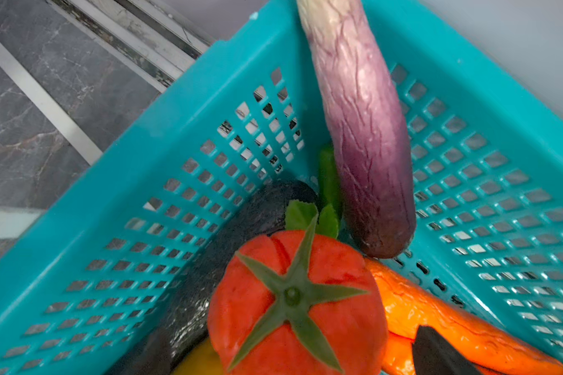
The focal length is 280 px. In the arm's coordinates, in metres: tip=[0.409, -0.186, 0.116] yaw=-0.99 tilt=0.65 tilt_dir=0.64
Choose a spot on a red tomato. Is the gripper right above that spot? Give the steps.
Red tomato: pixel (293, 327)
Spot straight below the gripper: (288, 335)
Error right in the image ≈ 0.002 m
Error up in the image ≈ 0.003 m
Image right, in the arm's axes = (cos(yaw), sin(yaw)) = (cos(-0.99), sin(-0.99)) = (0.549, -0.836)
Image up, in the arm's axes = (-sin(yaw), cos(yaw)) = (0.836, 0.549)
Move = error right × image right + error up × image up = 0.002 × (0.549, -0.836) + 0.003 × (0.836, 0.549) = (0.004, 0.000) m
Target = tip + move = (0.409, -0.186) + (0.004, 0.000) = (0.413, -0.186) m
Length of the move = √(0.004² + 0.000²) = 0.004 m
Lined up (within 0.02 m)? 0.004 < 0.02, so yes
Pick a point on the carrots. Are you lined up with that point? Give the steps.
Carrots: pixel (450, 318)
Spot straight below the gripper: (288, 335)
Error right in the image ≈ 0.090 m
Error up in the image ≈ -0.011 m, ignoring height (the point only appears above the landing spot because of the viewpoint)
Image right, in the arm's axes = (cos(yaw), sin(yaw)) = (cos(-0.99), sin(-0.99)) = (0.549, -0.836)
Image up, in the arm's axes = (-sin(yaw), cos(yaw)) = (0.836, 0.549)
Move = error right × image right + error up × image up = 0.090 × (0.549, -0.836) + (-0.011) × (0.836, 0.549) = (0.040, -0.081) m
Target = tip + move = (0.409, -0.186) + (0.040, -0.081) = (0.449, -0.267) m
Length of the move = √(0.040² + (-0.081)²) = 0.090 m
Lined up (within 0.02 m)? 0.090 ≥ 0.02, so no
